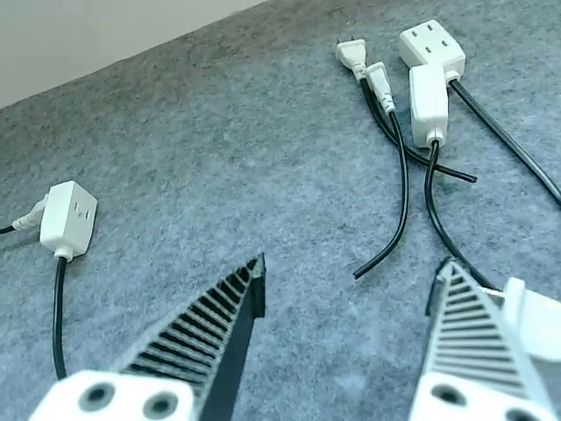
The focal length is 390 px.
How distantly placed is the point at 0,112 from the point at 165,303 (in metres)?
0.329

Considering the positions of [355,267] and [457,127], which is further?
[457,127]

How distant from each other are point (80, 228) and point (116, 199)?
0.111 ft

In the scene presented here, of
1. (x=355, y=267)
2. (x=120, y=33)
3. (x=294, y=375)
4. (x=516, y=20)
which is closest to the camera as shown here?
(x=294, y=375)

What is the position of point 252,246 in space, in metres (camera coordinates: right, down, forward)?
(-0.017, 0.022, 0.241)

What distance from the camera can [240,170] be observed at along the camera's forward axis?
28.1 cm

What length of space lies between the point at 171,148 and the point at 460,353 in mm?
271

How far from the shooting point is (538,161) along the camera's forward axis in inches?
8.85

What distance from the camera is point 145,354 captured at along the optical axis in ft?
0.285

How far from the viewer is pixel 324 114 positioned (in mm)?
291

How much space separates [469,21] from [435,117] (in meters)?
0.131

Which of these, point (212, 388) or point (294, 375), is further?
point (294, 375)

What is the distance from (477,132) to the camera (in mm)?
247

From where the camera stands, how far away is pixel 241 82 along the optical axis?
1.111 ft

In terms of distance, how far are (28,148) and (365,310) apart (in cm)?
33.7

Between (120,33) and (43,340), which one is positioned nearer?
(43,340)

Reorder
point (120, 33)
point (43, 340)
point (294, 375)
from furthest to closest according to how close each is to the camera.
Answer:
point (120, 33)
point (43, 340)
point (294, 375)

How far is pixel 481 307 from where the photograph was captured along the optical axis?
99 mm

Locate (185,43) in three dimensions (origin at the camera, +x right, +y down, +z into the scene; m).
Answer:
(-0.095, -0.167, 0.398)

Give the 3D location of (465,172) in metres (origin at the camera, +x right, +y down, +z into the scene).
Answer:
(0.109, -0.022, 0.233)

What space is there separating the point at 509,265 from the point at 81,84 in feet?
1.345

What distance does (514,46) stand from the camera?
28.1 centimetres

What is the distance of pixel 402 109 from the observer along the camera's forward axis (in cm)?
27.4
